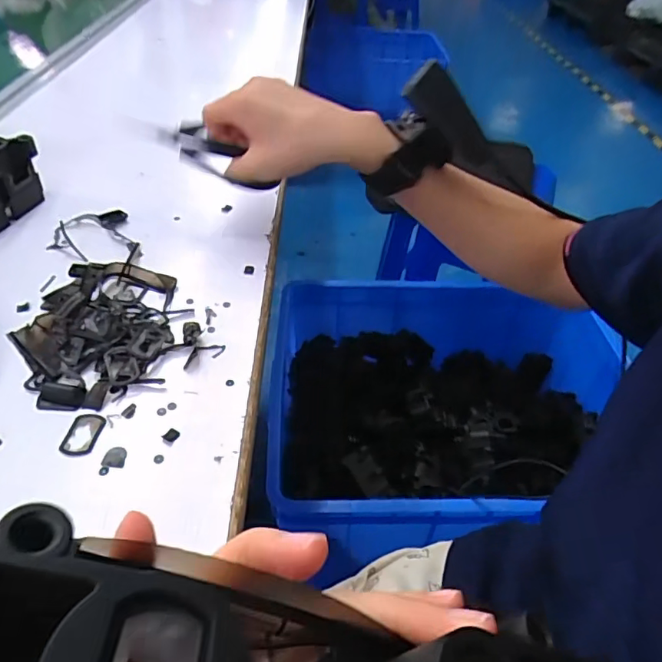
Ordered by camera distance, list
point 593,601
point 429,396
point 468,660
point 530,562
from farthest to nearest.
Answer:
1. point 429,396
2. point 530,562
3. point 593,601
4. point 468,660

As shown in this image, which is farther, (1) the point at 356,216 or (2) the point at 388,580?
(1) the point at 356,216

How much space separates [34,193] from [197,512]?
0.32 meters

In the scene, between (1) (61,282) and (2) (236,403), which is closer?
(2) (236,403)

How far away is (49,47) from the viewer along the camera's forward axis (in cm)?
123.2

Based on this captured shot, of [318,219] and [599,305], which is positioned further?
[318,219]

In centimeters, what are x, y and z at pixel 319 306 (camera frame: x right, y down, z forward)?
(-2.3, -4.7, 100.1)

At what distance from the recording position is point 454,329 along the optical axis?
1066mm

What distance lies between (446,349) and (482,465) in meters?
0.27

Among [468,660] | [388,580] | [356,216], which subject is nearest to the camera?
[468,660]

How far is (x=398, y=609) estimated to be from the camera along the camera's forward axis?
136mm

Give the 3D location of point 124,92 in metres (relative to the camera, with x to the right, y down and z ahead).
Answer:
(-0.446, -0.514, 1.122)

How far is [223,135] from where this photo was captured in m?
0.39

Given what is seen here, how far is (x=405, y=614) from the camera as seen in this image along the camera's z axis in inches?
5.26

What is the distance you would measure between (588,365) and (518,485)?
0.851ft

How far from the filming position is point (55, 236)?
1.259 ft

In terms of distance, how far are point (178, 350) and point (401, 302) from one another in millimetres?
737

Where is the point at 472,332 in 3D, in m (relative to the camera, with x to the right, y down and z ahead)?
(0.293, 0.004, 1.076)

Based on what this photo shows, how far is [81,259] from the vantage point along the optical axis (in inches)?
14.64

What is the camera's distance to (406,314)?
1.02m

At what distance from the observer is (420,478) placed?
85.5cm

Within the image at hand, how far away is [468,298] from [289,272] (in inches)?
26.97

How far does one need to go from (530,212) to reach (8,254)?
1.245 feet
